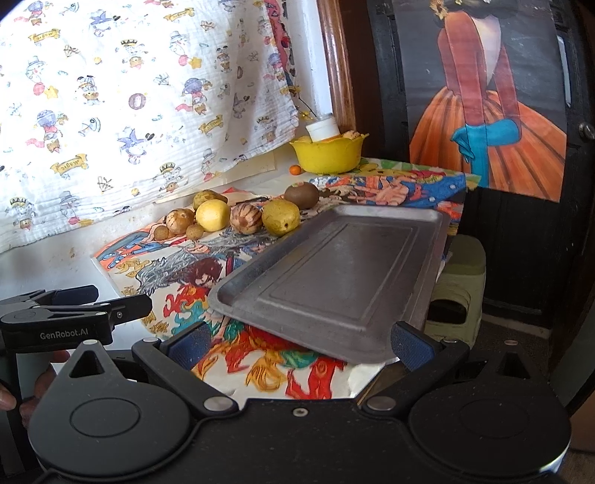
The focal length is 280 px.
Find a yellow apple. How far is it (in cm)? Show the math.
Pixel: (212, 215)
Edges: (212, 198), (212, 232)
Size in pixels = 232 - 198 = 34 px
True size ~ 5.8 cm
Depth = focal length * true size / size in pixels = 280 * 5.8 / 34 = 47.8 cm
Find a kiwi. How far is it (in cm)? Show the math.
Pixel: (301, 194)
Edges: (290, 186), (316, 204)
Size in pixels = sqrt((316 - 290)**2 + (204 - 186)**2) = 32 px
True size ~ 5.8 cm
Depth = focal length * true size / size in pixels = 280 * 5.8 / 32 = 50.8 cm
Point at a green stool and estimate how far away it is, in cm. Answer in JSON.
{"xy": [459, 287], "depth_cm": 75.4}
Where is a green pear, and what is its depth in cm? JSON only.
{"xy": [280, 217], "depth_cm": 38.7}
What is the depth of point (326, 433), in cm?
4.7
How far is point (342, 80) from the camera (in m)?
0.731
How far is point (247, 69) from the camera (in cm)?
59.3
